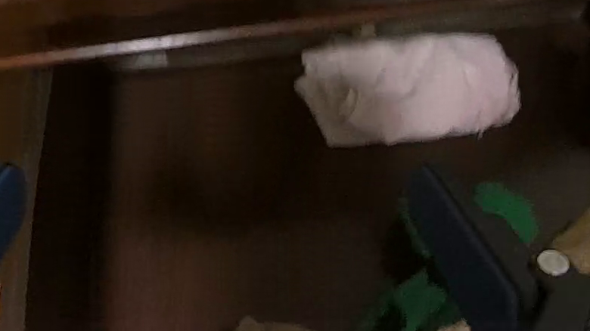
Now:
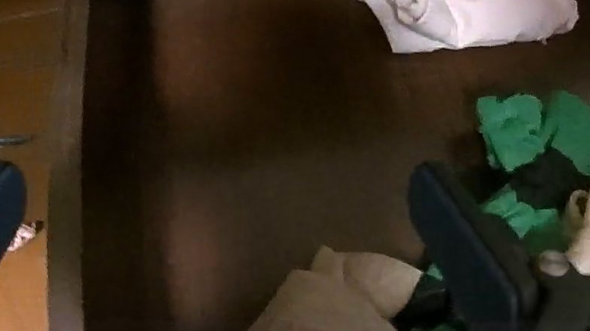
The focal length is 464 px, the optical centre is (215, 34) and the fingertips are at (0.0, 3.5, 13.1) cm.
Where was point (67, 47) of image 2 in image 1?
[29, 129]
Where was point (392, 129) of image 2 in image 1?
[320, 216]
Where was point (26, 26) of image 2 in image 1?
[3, 102]
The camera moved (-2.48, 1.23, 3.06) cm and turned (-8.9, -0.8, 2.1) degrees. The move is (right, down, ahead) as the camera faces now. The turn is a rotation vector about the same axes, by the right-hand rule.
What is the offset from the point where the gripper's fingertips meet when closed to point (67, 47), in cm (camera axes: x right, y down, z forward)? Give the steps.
Match in image 1: (29, 129)
Lens distortion: too large to triangulate
Estimated depth ≈ 17.5 cm
Right of the camera ≈ -5.8 cm
Down from the camera ≈ 0.5 cm
From the fingertips = (right, down, depth) - fingertips = (-5.8, 0.5, 17.5) - (0.0, 3.5, 13.1) = (-5.8, -3.0, 4.4) cm
Between the fingers? no
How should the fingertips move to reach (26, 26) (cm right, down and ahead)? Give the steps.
Match in image 1: (3, 102)
Lens distortion: too large to triangulate
Estimated depth ≈ 26.1 cm
Right of the camera ≈ -11.2 cm
Down from the camera ≈ -0.5 cm
From the fingertips = (right, down, depth) - fingertips = (-11.2, -0.5, 26.1) - (0.0, 3.5, 13.1) = (-11.2, -4.0, 13.0) cm
Between the fingers? no
